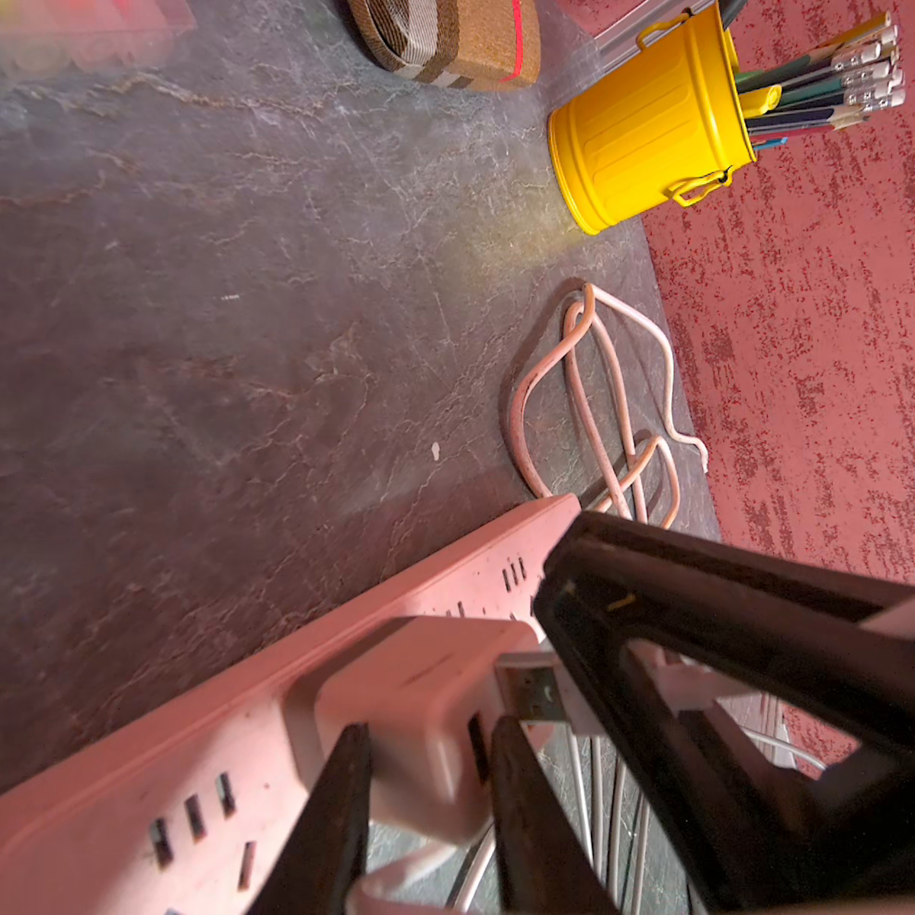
Farther from the gripper's fingertips: the charger adapter at pixel (x=400, y=688) or the pink power strip at pixel (x=179, y=753)? -> pink power strip
To put the pink power strip at pixel (x=179, y=753) where the stiff USB plug at pixel (x=528, y=691) is, should it go right or left in the photo? -> right
